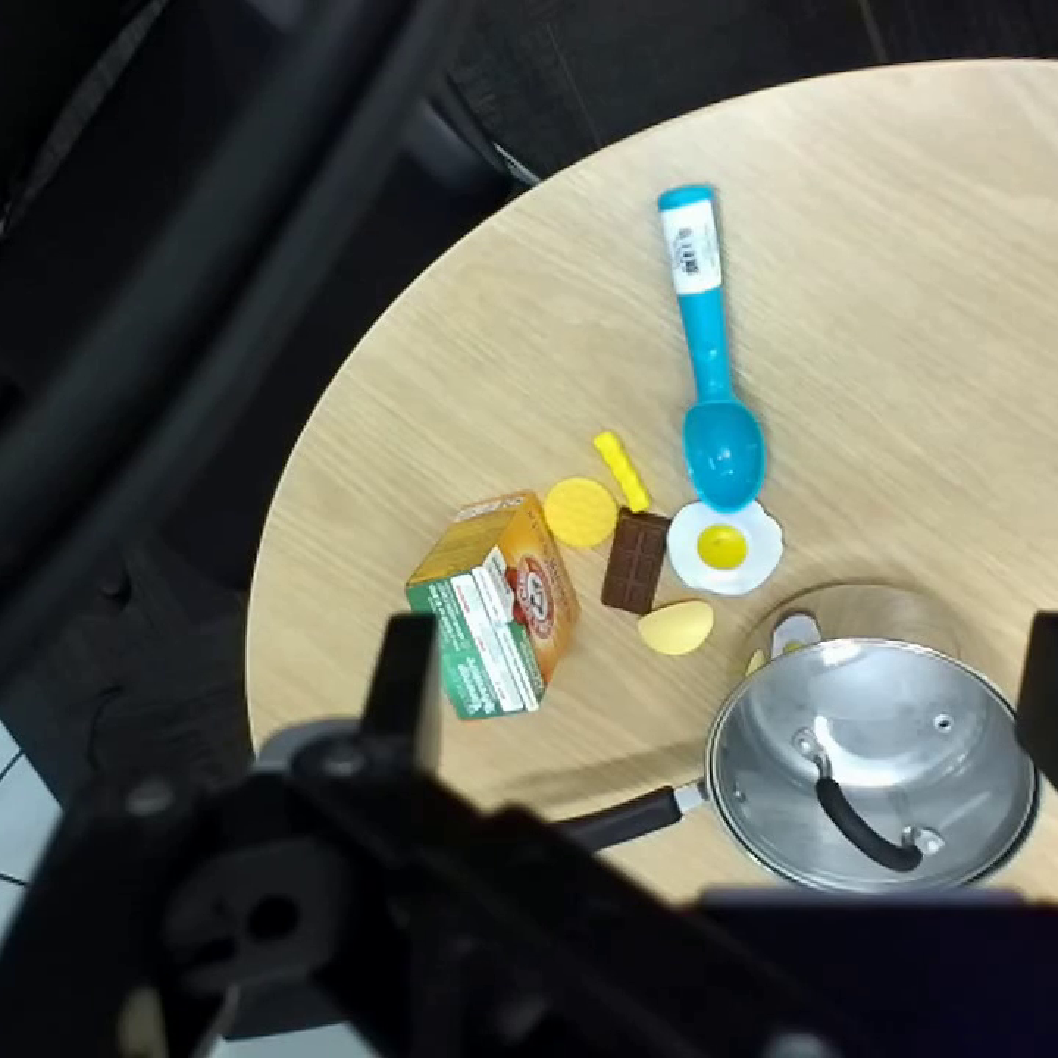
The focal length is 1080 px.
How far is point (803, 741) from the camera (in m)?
0.696
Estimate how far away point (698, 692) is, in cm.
71.0
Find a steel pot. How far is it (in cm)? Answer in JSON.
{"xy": [866, 781], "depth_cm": 68.8}
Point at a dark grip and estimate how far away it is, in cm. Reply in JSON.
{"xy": [900, 857], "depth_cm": 60.2}
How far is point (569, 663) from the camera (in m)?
0.727
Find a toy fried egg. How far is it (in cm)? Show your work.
Location: (723, 545)
Endpoints: (667, 548), (782, 548)
Span in the image = 782 - 667 = 115 px
Actual span ~ 6.9 cm
Depth = focal length * actual span / span in the image = 1080 * 6.9 / 115 = 64.8 cm
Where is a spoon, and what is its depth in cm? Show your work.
Location: (723, 438)
Endpoints: (672, 190), (736, 508)
Span in the image = sqrt((736 - 672)**2 + (508 - 190)**2) = 324 px
Actual span ~ 18.1 cm
Depth = focal length * actual span / span in the image = 1080 * 18.1 / 324 = 60.3 cm
